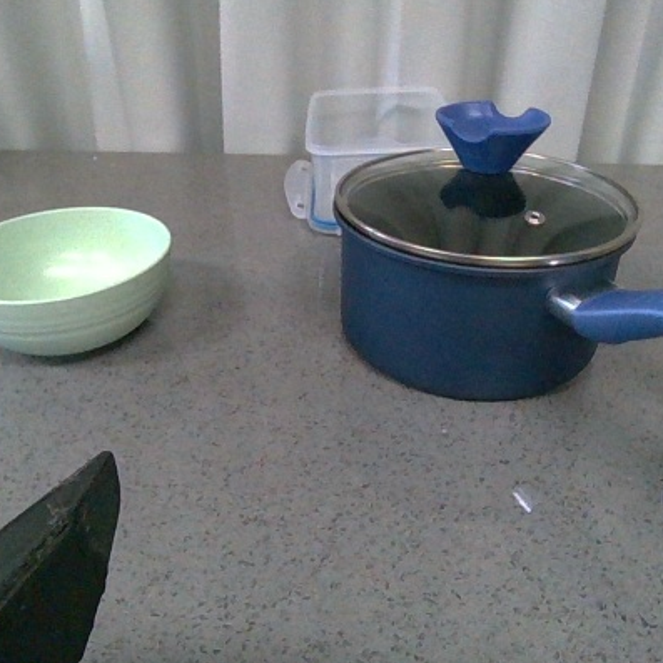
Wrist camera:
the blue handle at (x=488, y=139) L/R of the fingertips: right
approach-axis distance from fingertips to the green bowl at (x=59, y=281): 332 mm
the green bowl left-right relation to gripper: left
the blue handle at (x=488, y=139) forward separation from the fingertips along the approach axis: 266 mm
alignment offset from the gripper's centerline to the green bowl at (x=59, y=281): 192 mm left, 135 mm down
